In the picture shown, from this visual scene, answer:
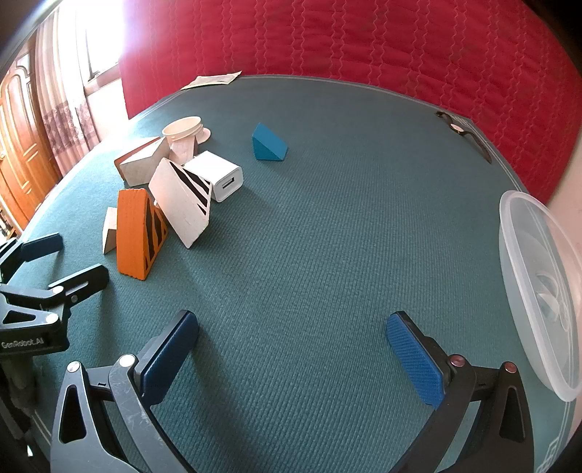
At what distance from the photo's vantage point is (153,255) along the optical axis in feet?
0.437

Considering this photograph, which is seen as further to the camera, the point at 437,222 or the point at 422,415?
the point at 437,222

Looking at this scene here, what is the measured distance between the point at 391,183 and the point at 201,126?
218mm

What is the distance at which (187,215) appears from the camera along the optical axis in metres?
0.130

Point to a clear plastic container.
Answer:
(538, 287)

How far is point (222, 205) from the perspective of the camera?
0.165 metres

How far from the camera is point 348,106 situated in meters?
0.305

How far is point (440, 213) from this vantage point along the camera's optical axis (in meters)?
0.166

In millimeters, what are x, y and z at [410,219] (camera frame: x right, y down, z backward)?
(95, -22, -159)

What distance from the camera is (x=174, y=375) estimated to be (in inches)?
2.98

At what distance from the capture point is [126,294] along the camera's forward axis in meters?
0.119

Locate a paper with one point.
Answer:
(213,80)

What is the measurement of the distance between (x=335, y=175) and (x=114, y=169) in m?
0.273

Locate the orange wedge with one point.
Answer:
(139,234)

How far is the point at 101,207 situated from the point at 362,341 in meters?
0.259

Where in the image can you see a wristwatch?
[460, 131]

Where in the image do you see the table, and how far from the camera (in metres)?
(346, 218), 0.158 metres

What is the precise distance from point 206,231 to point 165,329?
8.3 cm

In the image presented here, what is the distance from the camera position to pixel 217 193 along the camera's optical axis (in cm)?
15.9

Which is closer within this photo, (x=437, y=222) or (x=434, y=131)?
(x=437, y=222)

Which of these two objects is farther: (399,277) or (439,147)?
(439,147)

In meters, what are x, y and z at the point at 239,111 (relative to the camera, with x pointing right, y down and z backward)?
(-0.078, -0.204, -0.286)
